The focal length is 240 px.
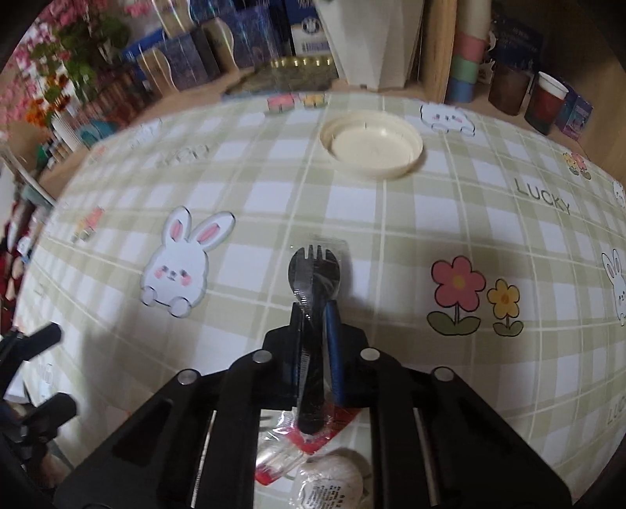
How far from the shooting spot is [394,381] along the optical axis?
0.212ft

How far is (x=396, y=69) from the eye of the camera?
0.906ft

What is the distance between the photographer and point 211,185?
0.205 meters

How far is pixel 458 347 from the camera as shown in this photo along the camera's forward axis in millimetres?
116

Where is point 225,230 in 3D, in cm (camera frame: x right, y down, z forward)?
(-6.8, -1.6, 17.7)

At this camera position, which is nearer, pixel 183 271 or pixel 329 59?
pixel 183 271

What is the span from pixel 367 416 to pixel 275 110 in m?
0.313

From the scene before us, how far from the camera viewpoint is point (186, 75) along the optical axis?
421 millimetres

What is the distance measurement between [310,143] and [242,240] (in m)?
0.115

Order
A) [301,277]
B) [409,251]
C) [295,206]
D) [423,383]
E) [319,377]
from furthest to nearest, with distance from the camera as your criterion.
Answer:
[295,206]
[409,251]
[301,277]
[319,377]
[423,383]

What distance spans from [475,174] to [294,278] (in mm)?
187

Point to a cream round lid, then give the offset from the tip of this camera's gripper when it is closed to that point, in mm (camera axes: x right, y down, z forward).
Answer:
(371, 145), offset (52, -134, 74)

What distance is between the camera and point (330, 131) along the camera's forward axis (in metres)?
0.212

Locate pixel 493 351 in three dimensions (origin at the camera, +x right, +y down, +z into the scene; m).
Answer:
(0.113, 0.063, 0.110)

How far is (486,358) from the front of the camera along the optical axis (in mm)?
109

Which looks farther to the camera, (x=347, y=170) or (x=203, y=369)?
(x=347, y=170)

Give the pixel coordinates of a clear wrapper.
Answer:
(313,274)

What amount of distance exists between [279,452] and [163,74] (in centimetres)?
76.0

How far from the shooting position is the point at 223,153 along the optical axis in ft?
0.747
